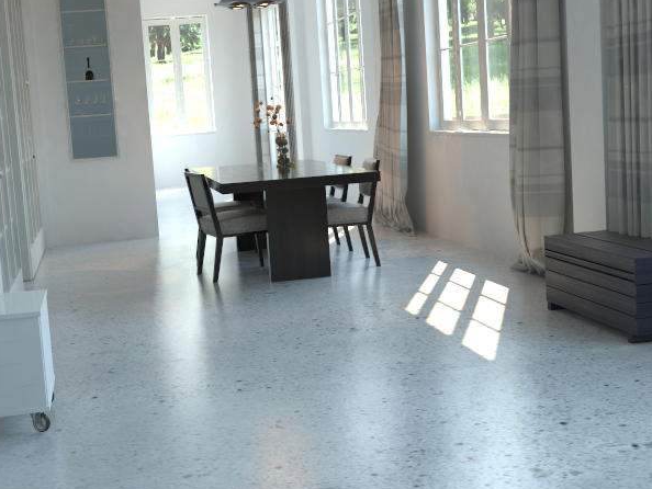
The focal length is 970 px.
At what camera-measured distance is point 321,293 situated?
6293 mm

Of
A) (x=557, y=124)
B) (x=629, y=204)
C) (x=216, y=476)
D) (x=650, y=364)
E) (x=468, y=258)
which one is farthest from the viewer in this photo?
(x=468, y=258)

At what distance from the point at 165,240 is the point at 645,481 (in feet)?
22.8

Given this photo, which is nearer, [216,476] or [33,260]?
[216,476]

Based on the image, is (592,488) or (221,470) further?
(221,470)

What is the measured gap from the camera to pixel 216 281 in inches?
272

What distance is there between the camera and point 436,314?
5.48 meters

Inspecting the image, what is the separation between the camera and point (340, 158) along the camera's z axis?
8.08 m

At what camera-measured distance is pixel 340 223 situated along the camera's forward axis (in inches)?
280

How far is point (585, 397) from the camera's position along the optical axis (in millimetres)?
3867

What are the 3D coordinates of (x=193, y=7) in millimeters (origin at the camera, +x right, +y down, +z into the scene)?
(-2280, -4100, 16583)

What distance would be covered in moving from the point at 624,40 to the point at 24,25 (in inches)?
239

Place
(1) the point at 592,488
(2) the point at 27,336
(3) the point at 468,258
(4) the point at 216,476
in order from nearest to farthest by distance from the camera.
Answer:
(1) the point at 592,488 → (4) the point at 216,476 → (2) the point at 27,336 → (3) the point at 468,258

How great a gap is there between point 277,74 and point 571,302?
1103cm

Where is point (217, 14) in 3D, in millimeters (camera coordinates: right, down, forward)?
(-1874, -3988, 16694)

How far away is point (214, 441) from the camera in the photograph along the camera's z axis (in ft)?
11.7

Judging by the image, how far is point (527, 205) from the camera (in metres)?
6.12

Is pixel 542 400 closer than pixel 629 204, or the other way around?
pixel 542 400

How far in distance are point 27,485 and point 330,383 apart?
1.45 meters

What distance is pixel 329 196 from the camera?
26.6ft

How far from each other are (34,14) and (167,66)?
7.58 meters

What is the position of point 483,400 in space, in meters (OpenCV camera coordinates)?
(0.62, 0.61, 3.89)

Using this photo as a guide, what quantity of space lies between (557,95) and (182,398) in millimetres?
3149
